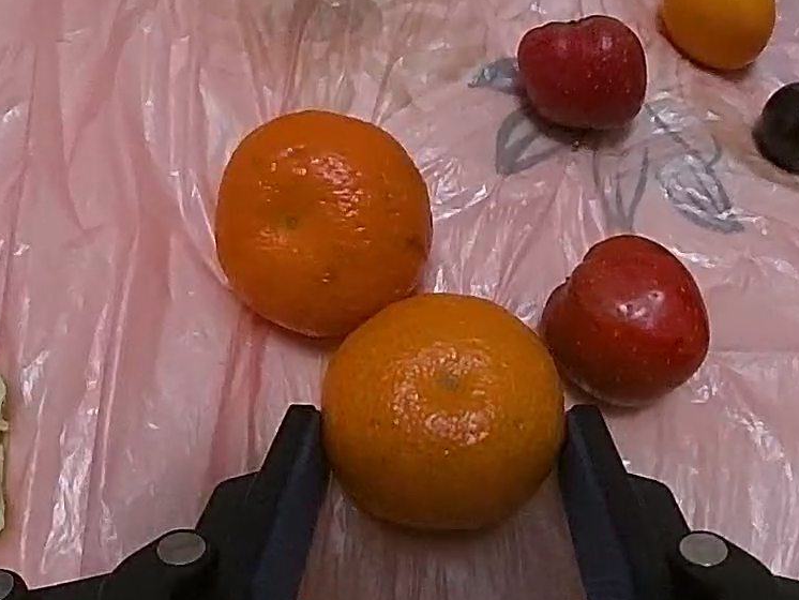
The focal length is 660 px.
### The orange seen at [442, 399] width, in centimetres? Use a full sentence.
Side to side, the width of the orange seen at [442, 399] is about 4.1cm.

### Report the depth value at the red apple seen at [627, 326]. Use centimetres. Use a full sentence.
In camera coordinates, the red apple seen at [627, 326] has a depth of 11.9cm.

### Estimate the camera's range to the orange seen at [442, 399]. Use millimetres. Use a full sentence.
In camera coordinates, the orange seen at [442, 399] has a depth of 103mm.

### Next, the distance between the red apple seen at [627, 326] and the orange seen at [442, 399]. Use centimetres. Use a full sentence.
In the real scene, the red apple seen at [627, 326] and the orange seen at [442, 399] are separated by 3.9cm, point to point.

